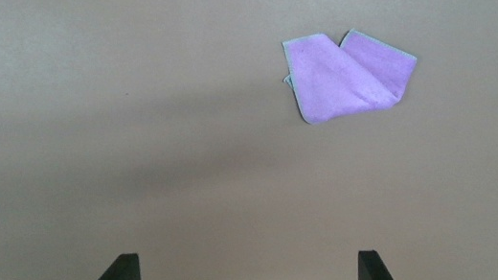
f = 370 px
How long is it, the purple cloth in cm?
19.8

